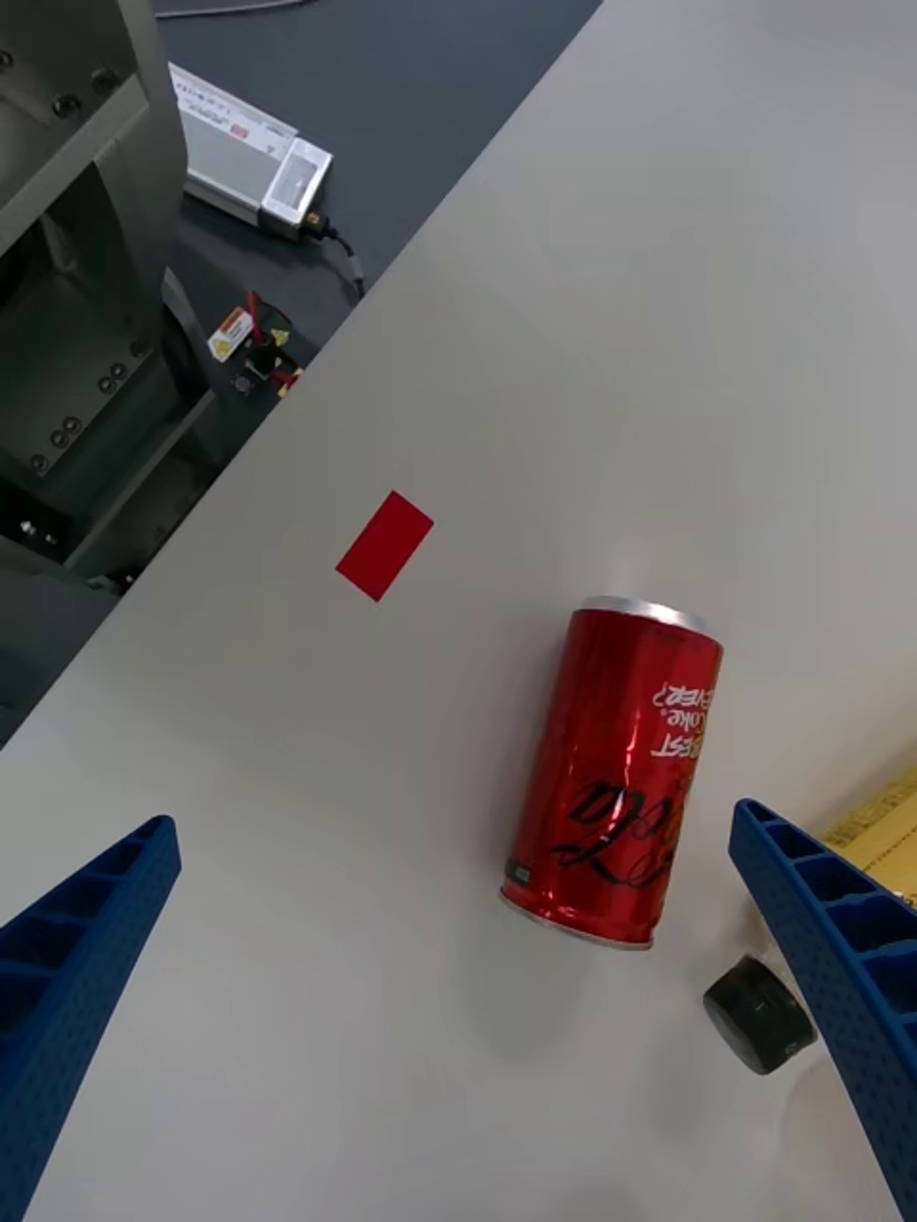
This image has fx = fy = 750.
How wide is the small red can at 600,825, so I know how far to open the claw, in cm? It measures about 4.9 cm.
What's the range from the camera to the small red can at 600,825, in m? It's roughly 0.226 m from the lens.
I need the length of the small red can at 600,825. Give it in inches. About 4.0 in, I think.
